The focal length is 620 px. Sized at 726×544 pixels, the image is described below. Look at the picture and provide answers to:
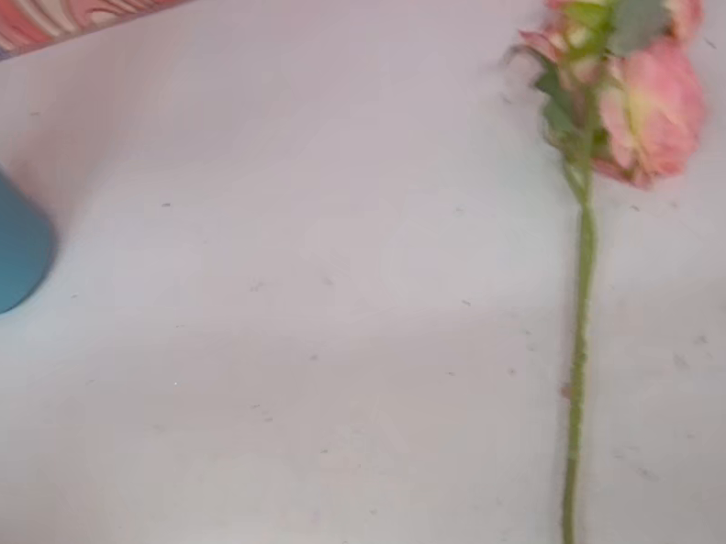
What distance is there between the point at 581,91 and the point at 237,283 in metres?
0.227

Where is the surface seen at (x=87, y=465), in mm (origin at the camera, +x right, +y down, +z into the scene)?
(-175, 114, 357)

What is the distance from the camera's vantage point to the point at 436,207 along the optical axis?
1.369 feet

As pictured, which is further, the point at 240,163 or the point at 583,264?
the point at 240,163

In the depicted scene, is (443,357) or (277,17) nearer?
(443,357)

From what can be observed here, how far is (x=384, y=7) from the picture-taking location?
0.532 meters

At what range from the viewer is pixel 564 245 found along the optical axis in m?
0.388

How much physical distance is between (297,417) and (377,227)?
5.16 inches

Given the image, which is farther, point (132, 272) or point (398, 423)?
point (132, 272)

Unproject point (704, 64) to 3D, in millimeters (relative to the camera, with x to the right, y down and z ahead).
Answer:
(199, -115, 441)

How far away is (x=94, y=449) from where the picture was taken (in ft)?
1.186

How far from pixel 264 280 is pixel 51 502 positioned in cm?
19.2

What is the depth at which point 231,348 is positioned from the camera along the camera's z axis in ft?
1.268

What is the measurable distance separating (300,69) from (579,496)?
1.174 ft

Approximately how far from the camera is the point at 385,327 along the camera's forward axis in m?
0.378

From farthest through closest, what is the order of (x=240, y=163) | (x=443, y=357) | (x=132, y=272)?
(x=240, y=163), (x=132, y=272), (x=443, y=357)

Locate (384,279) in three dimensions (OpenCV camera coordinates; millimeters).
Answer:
(9, 5, 396)

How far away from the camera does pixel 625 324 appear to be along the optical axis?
0.358 meters

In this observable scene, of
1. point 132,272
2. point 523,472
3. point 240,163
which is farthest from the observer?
point 240,163

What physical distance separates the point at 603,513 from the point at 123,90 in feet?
1.577

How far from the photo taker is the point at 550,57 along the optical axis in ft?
1.332

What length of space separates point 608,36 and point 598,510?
9.36 inches

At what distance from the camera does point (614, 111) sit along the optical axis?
0.374 m
